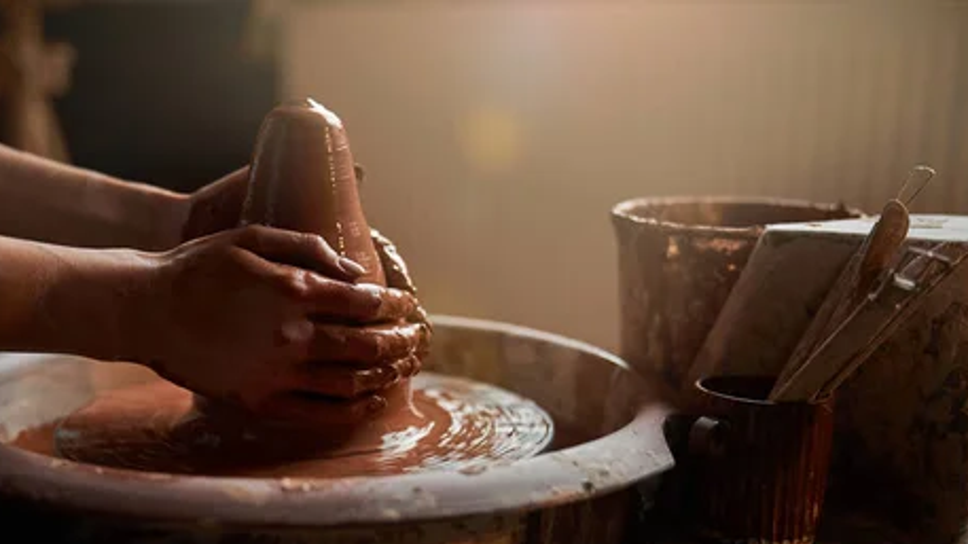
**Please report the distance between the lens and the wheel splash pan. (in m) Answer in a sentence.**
I'd estimate 1.07 m.

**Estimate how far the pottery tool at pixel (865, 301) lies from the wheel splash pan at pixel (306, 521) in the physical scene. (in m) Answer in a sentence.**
My estimate is 0.37 m.

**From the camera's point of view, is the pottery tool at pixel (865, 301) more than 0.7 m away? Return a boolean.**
True

